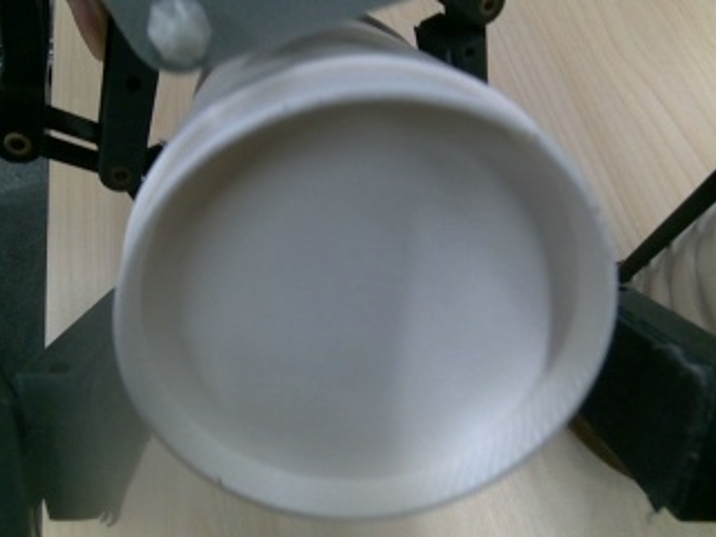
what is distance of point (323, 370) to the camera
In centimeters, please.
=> 7.5cm
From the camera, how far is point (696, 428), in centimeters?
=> 6.9cm
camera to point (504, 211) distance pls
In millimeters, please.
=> 70mm
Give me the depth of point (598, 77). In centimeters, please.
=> 30.7cm
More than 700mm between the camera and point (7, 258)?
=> no
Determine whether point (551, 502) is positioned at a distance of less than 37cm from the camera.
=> yes
